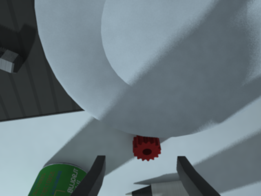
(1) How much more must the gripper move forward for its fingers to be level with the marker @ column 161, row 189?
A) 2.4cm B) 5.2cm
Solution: B) 5.2cm
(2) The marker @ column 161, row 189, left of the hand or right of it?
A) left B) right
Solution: B) right
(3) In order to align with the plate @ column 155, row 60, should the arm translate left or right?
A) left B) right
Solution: B) right
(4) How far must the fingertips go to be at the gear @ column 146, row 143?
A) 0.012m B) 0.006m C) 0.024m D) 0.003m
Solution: C) 0.024m
